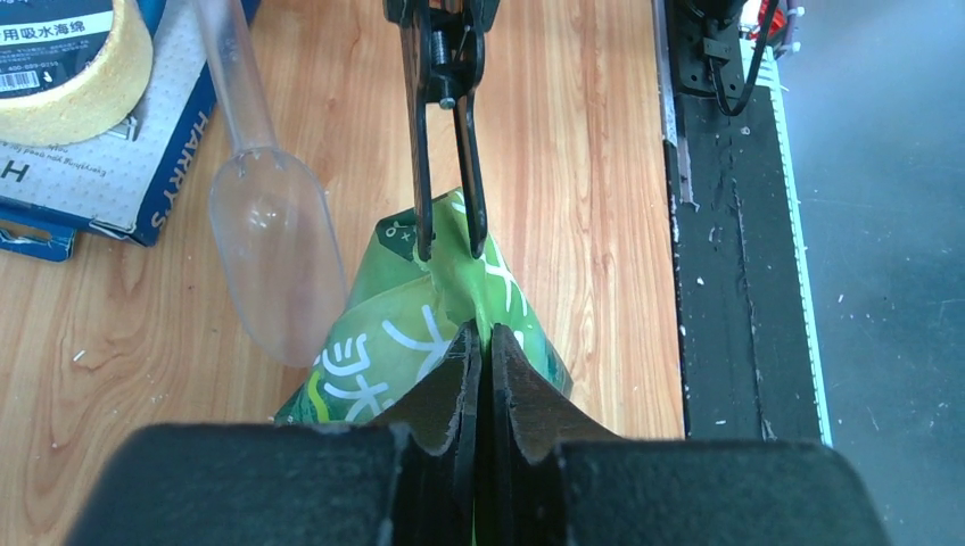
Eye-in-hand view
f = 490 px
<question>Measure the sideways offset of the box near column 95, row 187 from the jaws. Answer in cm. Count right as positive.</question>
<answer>-20.2</answer>
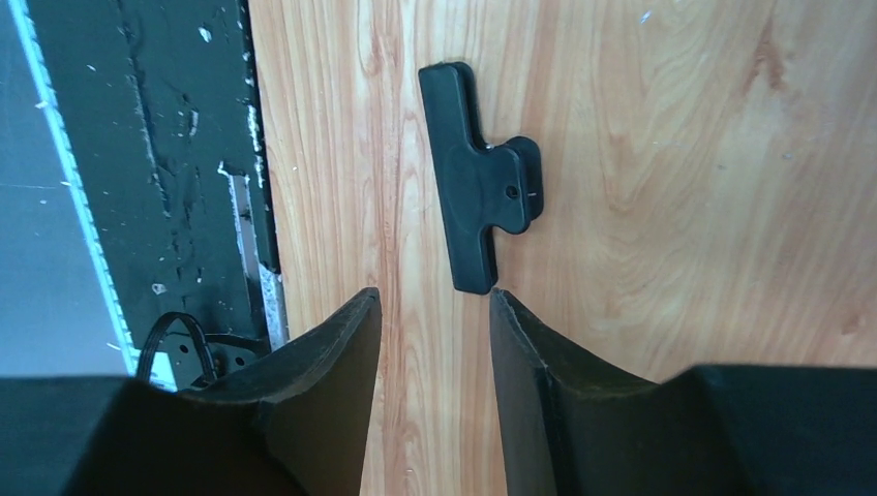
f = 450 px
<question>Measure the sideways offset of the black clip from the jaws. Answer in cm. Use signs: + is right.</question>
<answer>2.8</answer>
